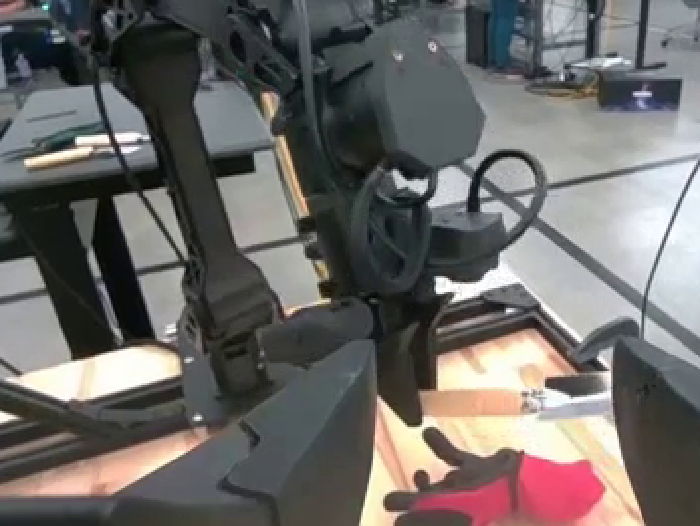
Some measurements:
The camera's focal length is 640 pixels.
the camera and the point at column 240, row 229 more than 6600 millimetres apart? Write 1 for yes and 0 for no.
0
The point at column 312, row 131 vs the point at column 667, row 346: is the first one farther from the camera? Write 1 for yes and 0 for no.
0
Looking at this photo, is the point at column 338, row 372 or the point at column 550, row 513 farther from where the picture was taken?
The point at column 550, row 513
